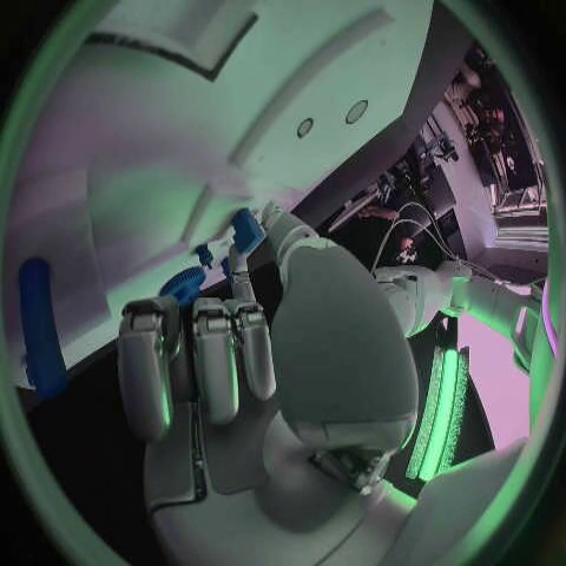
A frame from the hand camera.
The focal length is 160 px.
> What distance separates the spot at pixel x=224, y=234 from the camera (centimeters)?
14.4 centimeters
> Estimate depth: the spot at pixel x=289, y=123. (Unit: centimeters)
7.1 centimeters
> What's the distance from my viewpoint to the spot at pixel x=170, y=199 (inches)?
2.8 inches
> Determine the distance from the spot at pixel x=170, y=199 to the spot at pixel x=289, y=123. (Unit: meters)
0.074 meters
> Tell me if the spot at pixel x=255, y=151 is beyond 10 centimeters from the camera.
no
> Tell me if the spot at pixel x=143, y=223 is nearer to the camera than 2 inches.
no
